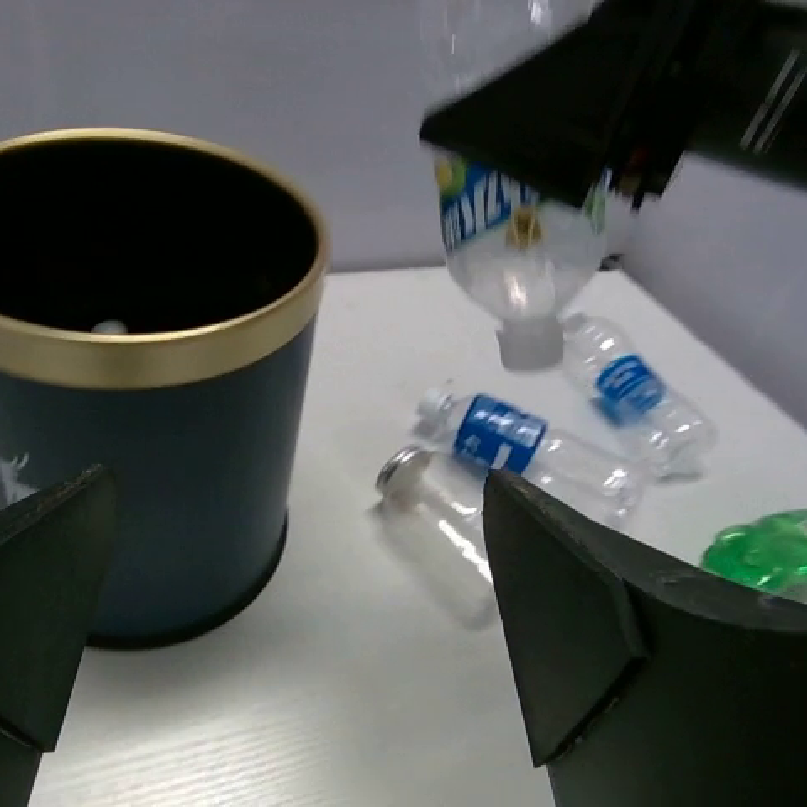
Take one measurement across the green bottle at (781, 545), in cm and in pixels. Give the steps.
Real size ≈ 6.0 cm
Edge pixels: (773, 514), (793, 585)
Size in the image = √((793 − 773)² + (585 − 514)²) = 74 px
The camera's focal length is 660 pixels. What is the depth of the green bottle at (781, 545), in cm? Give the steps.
Distance = focal length × real size ÷ size in the image = 660 × 6.0 ÷ 74 = 53.5 cm
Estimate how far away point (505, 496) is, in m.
0.130
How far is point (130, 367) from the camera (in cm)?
28.6
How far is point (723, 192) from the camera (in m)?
0.856
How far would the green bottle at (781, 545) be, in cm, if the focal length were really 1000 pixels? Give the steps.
Distance = focal length × real size ÷ size in the image = 1000 × 6.0 ÷ 74 = 81.1 cm
